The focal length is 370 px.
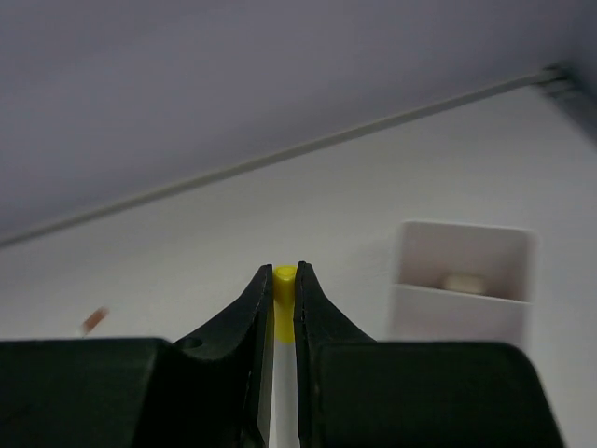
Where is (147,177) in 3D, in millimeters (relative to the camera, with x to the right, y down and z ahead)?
(-268, -86, 647)

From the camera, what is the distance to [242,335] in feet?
0.26

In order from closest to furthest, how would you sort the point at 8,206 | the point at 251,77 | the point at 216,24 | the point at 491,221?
the point at 491,221 < the point at 216,24 < the point at 251,77 < the point at 8,206

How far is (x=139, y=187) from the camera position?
662mm

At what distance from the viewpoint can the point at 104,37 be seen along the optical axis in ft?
1.50

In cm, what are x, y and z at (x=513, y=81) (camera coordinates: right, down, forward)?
(32.5, -22.1, 55.6)

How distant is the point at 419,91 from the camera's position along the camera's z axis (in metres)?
0.56

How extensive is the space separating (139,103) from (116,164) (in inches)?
5.36

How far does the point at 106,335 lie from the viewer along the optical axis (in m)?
0.47

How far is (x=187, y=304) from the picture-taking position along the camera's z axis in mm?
465

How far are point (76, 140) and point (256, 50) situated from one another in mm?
319

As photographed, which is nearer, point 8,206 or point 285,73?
point 285,73

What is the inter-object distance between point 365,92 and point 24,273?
2.000 feet

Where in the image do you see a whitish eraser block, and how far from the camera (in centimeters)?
(461,282), 31.7 centimeters

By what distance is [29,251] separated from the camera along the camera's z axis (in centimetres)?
61.7

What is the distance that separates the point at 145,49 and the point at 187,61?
0.05 metres

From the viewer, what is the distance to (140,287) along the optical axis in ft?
1.66

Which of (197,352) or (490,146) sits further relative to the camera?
(490,146)
